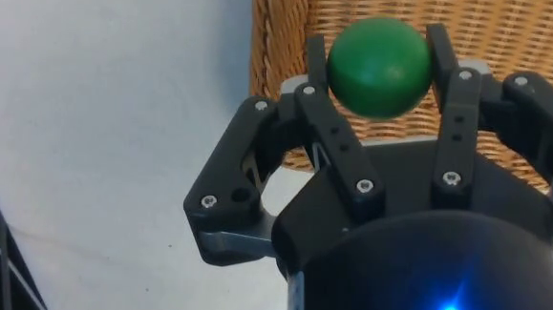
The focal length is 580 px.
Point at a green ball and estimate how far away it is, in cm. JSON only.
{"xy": [378, 63], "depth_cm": 19.4}
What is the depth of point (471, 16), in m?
0.39
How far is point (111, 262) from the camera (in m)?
0.60
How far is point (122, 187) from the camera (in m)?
0.52
